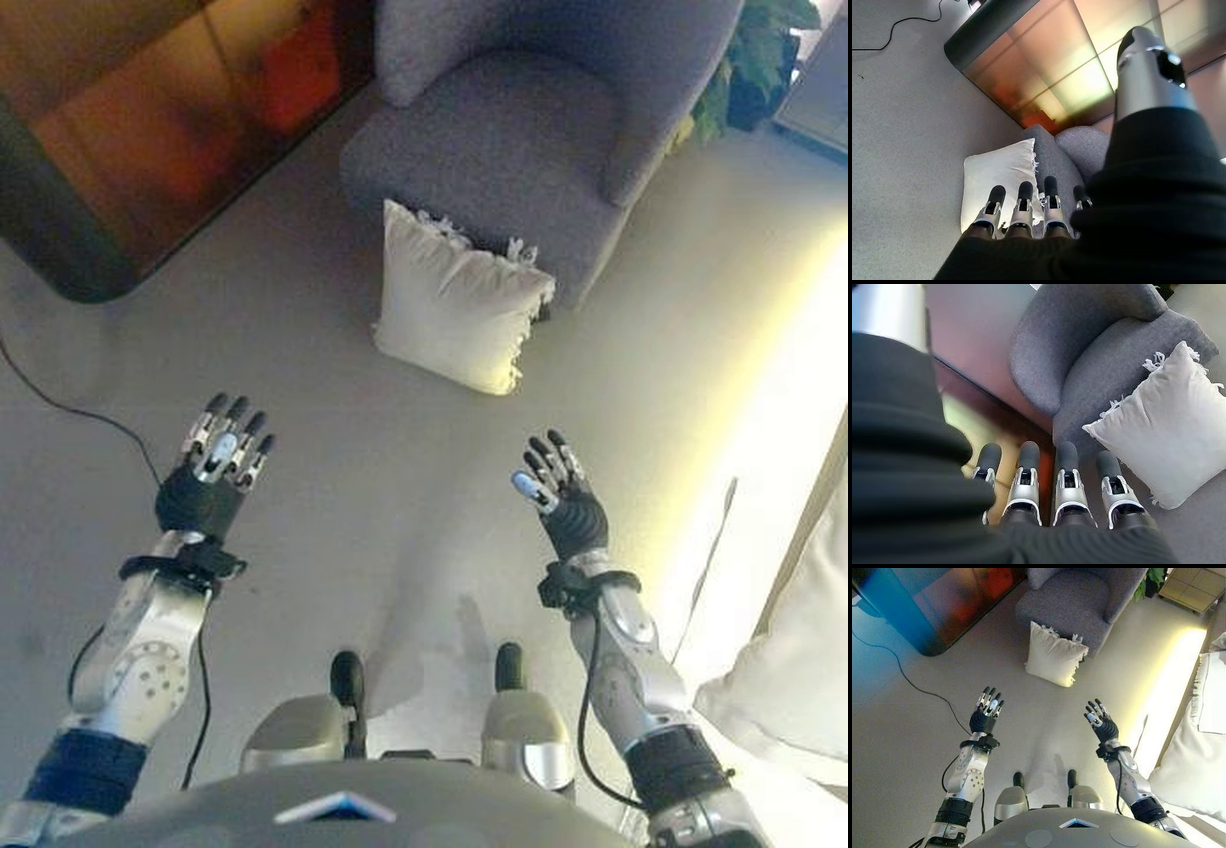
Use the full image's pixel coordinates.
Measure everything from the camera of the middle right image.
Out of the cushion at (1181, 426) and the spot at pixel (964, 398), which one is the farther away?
Probably the spot at pixel (964, 398).
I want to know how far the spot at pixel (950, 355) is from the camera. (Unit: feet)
Close to 5.7 feet.
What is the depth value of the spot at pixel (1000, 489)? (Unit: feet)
About 4.9 feet.
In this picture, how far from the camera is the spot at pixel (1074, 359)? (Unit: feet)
About 4.7 feet from the camera.
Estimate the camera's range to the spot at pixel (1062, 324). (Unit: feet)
4.5 feet, roughly.
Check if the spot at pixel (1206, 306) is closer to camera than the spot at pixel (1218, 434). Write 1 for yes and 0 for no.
0
